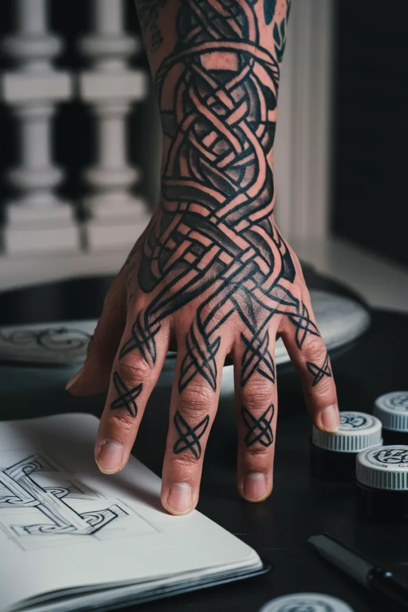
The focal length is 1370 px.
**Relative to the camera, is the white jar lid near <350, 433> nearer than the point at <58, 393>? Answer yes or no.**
yes

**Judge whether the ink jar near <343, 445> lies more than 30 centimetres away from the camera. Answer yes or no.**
yes

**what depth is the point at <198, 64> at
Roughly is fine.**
71 centimetres

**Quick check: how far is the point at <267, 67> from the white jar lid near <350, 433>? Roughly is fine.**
20 centimetres

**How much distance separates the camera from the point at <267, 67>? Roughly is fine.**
72 centimetres

